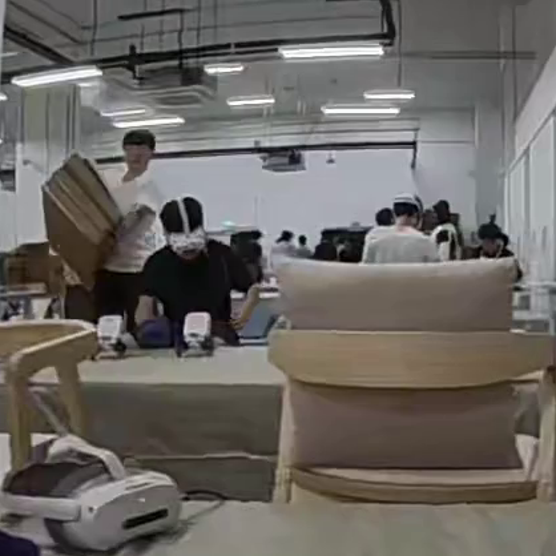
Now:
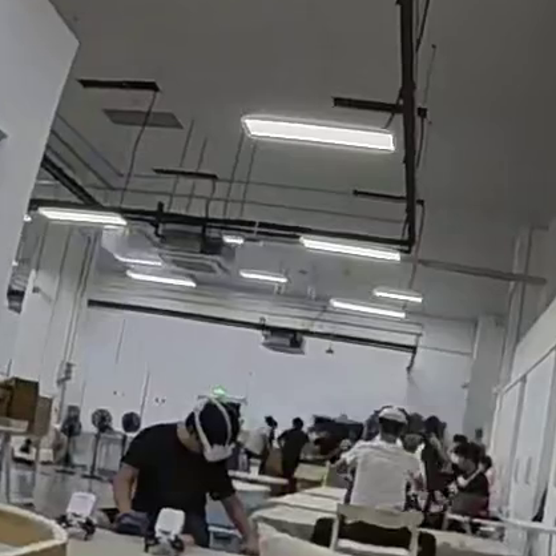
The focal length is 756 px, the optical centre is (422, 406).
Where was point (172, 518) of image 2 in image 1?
[198, 320]
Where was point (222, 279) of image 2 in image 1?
[210, 111]
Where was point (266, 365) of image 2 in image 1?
[270, 187]
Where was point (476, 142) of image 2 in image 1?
out of view
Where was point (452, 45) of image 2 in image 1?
out of view
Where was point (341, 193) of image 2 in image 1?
[312, 1]
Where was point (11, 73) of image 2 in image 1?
out of view
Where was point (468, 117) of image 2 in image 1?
out of view
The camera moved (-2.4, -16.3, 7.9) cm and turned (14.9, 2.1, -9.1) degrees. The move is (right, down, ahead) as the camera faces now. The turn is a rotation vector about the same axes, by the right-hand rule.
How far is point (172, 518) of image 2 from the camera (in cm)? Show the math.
Same point in image 1: (198, 320)
Lens distortion: too large to triangulate
Depth by eye ≈ 289.2 cm
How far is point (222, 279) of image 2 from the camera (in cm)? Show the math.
Same point in image 1: (210, 111)
Lens distortion: too large to triangulate
Depth by eye ≈ 765.1 cm
